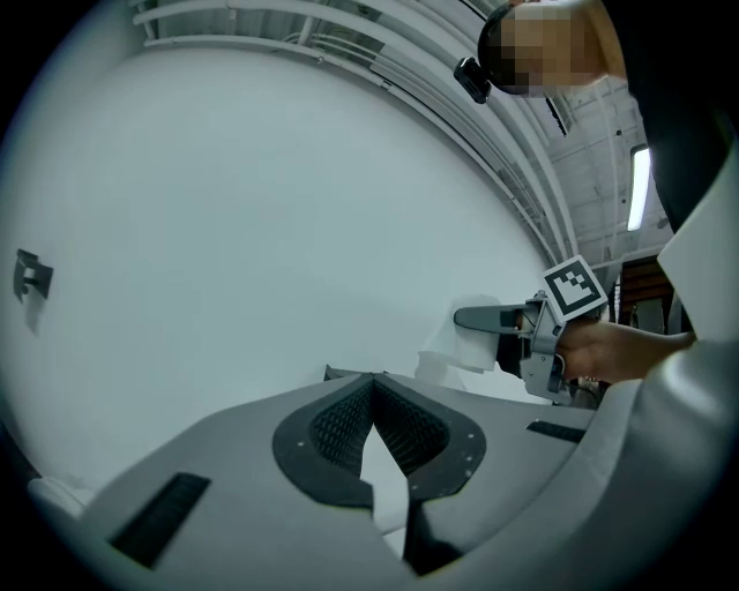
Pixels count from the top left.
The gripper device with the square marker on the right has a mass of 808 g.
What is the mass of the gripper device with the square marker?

808 g

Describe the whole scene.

A fisheye view shows a large plain white surface with gripper jaws at the bottom of the frame. On the right, a person with a blurred face and dark clothing has an arm stretched out to a gripper device with a black and white square marker, next to some white material. Pipes and a light run along the ceiling above.

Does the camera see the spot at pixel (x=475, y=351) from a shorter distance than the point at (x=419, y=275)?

Yes.

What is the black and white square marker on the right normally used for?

It lets a camera identify and track the position of the thing it is attached to.

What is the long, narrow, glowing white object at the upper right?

A ceiling light

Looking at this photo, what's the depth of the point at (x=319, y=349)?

The distance between the lens and the point at (x=319, y=349) is 0.406 metres.

